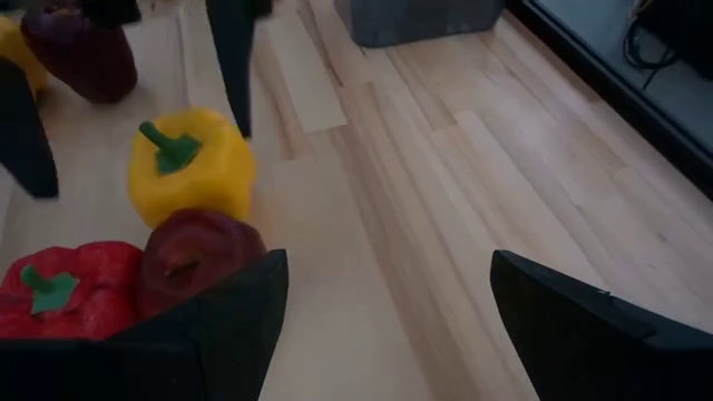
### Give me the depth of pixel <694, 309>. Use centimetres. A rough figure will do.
24 centimetres.

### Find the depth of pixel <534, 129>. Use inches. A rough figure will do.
13 inches.

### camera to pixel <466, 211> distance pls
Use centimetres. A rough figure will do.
28 centimetres.

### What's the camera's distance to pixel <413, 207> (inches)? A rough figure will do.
11 inches.

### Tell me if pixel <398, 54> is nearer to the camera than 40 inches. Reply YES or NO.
YES.

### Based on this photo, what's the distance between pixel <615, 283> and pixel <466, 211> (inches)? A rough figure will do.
4 inches.

